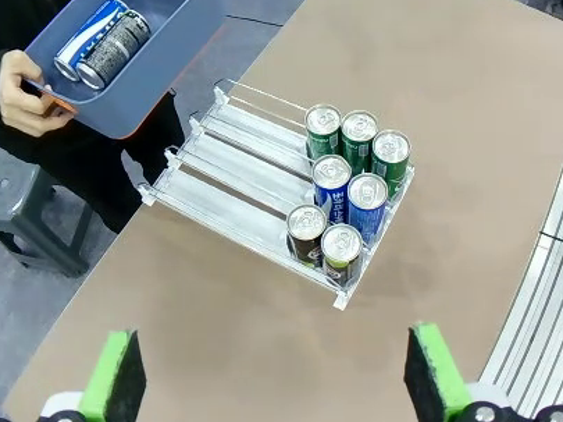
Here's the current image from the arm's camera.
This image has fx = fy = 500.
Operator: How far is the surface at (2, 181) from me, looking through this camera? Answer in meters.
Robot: 1.471 meters
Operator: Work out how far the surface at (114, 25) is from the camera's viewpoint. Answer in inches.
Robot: 25.4 inches
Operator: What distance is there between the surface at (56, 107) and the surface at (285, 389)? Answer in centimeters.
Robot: 49.7 centimeters
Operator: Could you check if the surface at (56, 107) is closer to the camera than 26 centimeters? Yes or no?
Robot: no
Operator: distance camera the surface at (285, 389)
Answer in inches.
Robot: 26.5 inches
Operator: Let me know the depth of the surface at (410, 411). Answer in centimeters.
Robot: 63.9 centimeters
